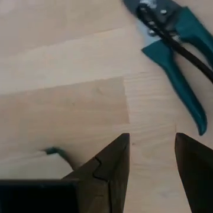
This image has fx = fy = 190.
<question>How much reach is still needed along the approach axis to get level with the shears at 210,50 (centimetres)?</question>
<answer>Around 6.3 cm to go.</answer>
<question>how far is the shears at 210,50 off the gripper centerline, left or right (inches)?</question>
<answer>For the shears at 210,50: 2.0 in to the right.</answer>
